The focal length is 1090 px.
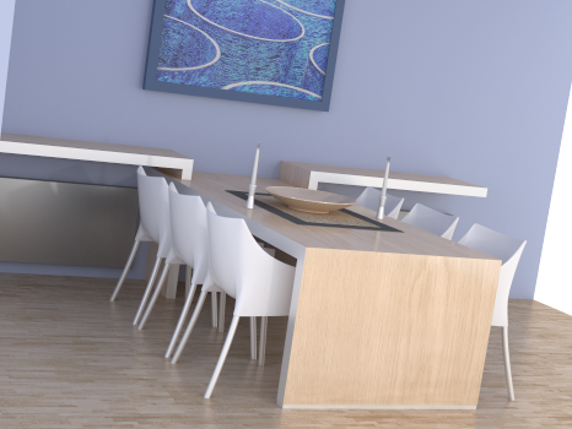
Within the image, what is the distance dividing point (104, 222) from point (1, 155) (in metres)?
0.74

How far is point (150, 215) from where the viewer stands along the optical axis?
583 centimetres

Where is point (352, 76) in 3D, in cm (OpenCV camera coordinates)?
(44, -91, 718)

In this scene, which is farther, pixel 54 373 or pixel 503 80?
pixel 503 80

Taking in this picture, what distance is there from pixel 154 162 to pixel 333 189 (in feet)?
4.89

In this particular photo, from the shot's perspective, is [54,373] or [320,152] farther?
[320,152]

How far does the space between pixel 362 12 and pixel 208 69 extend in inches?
45.3

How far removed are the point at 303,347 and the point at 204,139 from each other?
96.2 inches

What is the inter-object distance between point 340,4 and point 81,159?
1.93 metres

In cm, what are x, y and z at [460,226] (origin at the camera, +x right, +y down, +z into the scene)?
(123, 8, 774)

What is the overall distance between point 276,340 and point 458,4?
2.87 metres

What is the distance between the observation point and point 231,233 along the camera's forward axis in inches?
186

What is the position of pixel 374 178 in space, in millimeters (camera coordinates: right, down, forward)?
(558, -228, 6861)

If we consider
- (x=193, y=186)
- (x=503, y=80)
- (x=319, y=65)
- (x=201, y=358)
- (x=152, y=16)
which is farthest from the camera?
(x=503, y=80)

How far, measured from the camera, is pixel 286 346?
4739mm

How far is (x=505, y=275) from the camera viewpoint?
527cm

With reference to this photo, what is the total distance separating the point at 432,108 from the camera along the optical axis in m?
7.47

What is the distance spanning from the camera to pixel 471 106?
7.59 m

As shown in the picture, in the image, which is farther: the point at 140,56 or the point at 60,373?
the point at 140,56

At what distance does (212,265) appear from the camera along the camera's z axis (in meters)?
4.92

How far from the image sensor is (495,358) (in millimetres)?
6174

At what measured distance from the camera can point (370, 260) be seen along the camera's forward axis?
477 cm

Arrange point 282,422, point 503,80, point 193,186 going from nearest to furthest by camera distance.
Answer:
point 282,422, point 193,186, point 503,80
